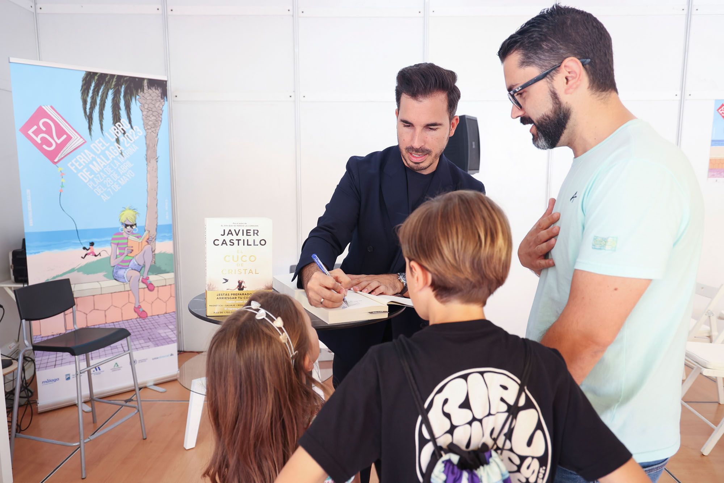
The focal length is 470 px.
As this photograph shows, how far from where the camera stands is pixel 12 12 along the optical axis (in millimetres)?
3783

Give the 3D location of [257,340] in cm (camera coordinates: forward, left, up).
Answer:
(112, 25, -23)

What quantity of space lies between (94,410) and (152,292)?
0.92 m

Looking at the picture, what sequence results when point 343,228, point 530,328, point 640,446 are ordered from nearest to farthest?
point 640,446
point 530,328
point 343,228

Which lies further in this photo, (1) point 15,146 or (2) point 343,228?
(1) point 15,146

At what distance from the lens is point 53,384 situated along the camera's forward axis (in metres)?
3.30

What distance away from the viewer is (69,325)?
3.38 meters

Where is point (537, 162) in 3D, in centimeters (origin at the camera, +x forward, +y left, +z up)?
(436, -162, 73)

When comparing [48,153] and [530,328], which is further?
[48,153]

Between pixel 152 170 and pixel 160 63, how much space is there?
118 centimetres

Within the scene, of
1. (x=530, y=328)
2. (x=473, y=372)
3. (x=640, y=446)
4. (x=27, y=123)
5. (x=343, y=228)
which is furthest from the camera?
(x=27, y=123)

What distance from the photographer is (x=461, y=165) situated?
333 centimetres

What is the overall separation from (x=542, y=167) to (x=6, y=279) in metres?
4.54

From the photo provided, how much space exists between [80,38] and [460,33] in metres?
3.34

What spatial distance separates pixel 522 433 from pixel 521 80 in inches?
31.2

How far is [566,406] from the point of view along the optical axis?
2.73 feet

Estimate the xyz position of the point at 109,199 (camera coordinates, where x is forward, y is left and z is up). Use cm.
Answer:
(345, 184, 31)

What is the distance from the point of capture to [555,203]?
1.20m

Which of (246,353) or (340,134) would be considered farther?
(340,134)

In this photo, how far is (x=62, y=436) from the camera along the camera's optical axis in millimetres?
2973

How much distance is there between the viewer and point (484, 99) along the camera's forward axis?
4.29 m

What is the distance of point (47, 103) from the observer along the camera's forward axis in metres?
3.19

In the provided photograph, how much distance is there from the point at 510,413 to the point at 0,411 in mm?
2520
